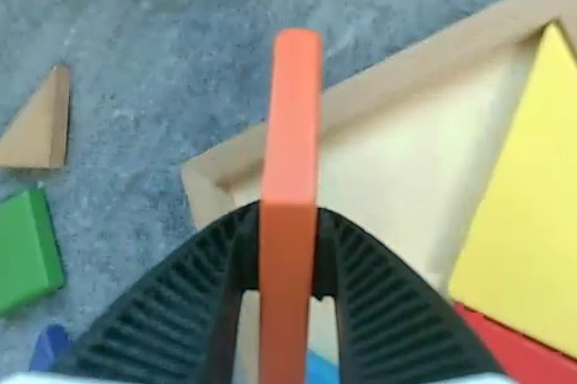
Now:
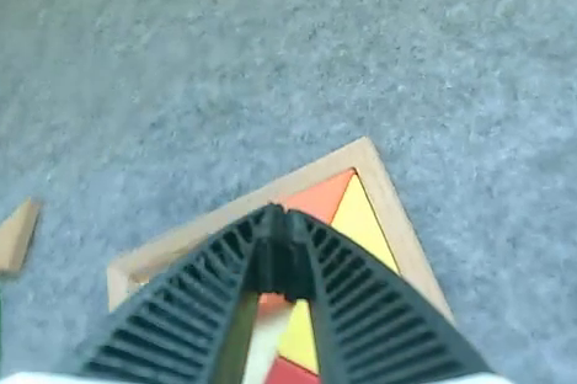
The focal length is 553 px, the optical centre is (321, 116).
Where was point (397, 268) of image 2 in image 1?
out of view
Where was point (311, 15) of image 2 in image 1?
out of view
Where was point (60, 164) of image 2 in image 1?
[85, 13]
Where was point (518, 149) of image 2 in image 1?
out of view
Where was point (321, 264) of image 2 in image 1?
on the gripper
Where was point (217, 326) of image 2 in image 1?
on the gripper
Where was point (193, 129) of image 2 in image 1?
out of view
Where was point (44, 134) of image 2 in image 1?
out of view
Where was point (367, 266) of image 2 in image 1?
on the gripper
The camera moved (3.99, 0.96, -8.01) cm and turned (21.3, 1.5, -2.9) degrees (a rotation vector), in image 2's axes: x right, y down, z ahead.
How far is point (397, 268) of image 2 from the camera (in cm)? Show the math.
Match in image 1: out of view, so can't triangulate
Depth by eye ≈ 18.8 cm
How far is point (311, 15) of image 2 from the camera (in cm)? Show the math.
Match in image 1: out of view, so can't triangulate
Depth by eye ≈ 26.9 cm
